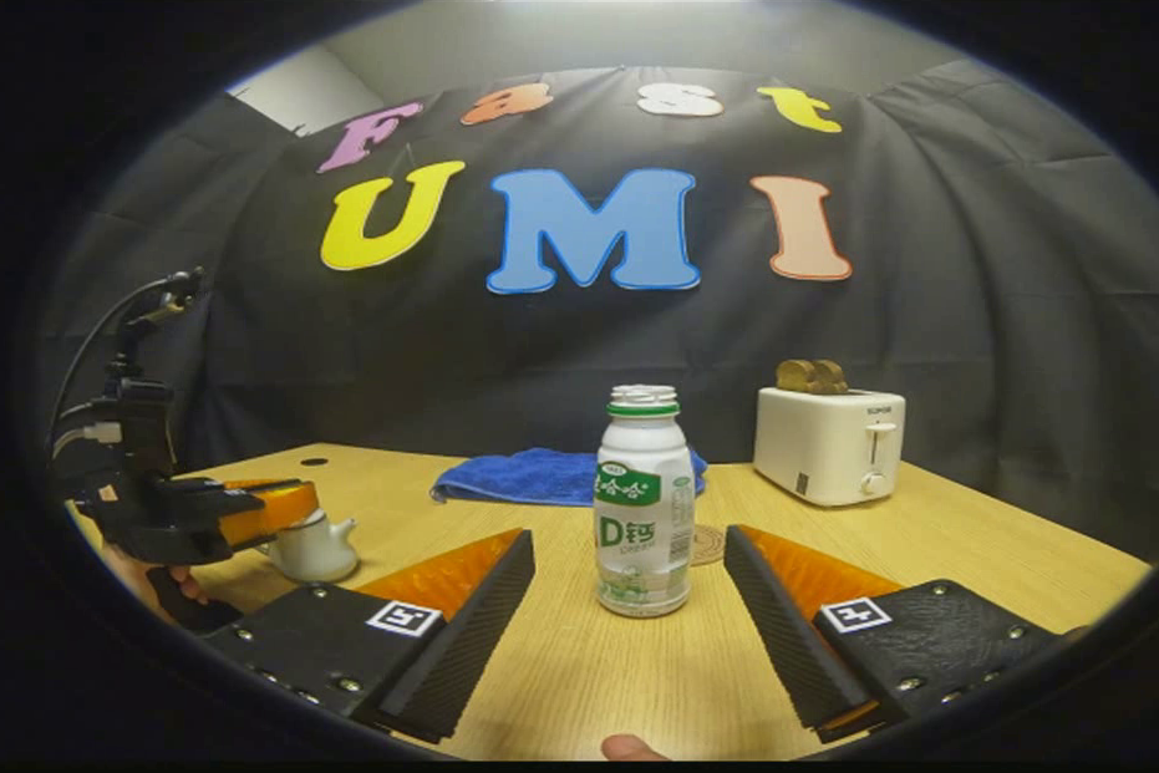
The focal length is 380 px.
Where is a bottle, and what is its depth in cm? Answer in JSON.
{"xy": [644, 491], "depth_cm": 19.9}
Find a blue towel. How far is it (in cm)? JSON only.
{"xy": [538, 476], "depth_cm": 48.8}
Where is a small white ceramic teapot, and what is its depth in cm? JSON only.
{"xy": [311, 553], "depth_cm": 19.2}
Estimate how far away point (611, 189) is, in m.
0.541
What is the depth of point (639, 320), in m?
0.587
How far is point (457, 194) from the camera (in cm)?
54.4
